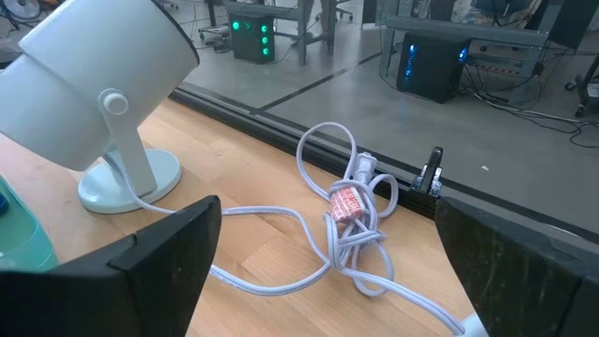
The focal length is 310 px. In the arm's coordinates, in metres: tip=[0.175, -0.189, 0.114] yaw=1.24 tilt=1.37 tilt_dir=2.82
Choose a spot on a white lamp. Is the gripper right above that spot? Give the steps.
White lamp: pixel (109, 56)
Spot straight below the gripper: below the image
Offset right in the image ≈ -0.162 m
Offset up in the image ≈ 0.166 m
Image right, in the arm's axes = (cos(yaw), sin(yaw)) = (cos(1.24), sin(1.24)) = (0.325, 0.946)
Image up, in the arm's axes = (-sin(yaw), cos(yaw)) = (-0.946, 0.325)
Move = offset right × image right + offset up × image up = -0.162 × (0.325, 0.946) + 0.166 × (-0.946, 0.325) = (-0.210, -0.099) m
New position = tip + move = (0.175, -0.189) + (-0.210, -0.099) = (-0.035, -0.288) m
Length of the move = √((-0.210)² + (-0.099)²) = 0.232 m
Lined up (within 0.02 m)? 0.232 ≥ 0.02, so no
